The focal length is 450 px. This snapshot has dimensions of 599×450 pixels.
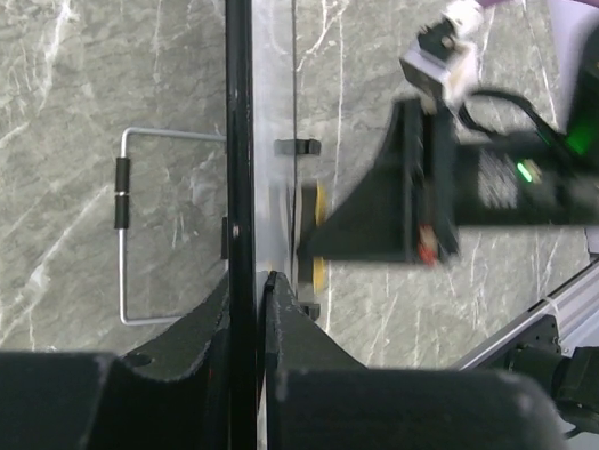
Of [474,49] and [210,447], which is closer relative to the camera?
[210,447]

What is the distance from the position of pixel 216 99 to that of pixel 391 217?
19.2cm

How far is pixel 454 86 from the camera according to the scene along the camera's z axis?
0.962 ft

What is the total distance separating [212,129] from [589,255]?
66.8 cm

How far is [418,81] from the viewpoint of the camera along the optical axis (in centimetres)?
30.4

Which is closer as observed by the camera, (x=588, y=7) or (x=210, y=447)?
(x=210, y=447)

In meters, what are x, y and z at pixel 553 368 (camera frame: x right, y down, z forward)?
(0.303, 0.171, 0.544)

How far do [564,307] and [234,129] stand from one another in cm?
71.1

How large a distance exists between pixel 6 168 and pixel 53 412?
0.324 meters

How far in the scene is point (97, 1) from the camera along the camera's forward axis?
1.061 ft

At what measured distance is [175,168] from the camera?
1.173ft

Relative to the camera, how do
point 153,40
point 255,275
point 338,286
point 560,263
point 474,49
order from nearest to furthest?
1. point 255,275
2. point 474,49
3. point 153,40
4. point 338,286
5. point 560,263

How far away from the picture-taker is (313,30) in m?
0.428

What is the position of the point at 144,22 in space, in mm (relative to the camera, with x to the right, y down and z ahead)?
(-122, -159, 342)

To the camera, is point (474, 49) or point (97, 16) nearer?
point (474, 49)

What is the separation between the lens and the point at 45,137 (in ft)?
1.004

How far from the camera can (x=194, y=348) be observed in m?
0.081

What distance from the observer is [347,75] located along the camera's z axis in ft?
1.479

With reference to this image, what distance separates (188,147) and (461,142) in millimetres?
210

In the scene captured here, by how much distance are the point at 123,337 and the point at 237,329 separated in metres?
0.277

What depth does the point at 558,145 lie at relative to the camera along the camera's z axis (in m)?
0.244

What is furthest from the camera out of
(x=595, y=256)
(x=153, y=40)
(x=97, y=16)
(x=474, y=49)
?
(x=595, y=256)

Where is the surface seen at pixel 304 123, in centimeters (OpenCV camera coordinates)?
(0.4, -9.5, 42.1)
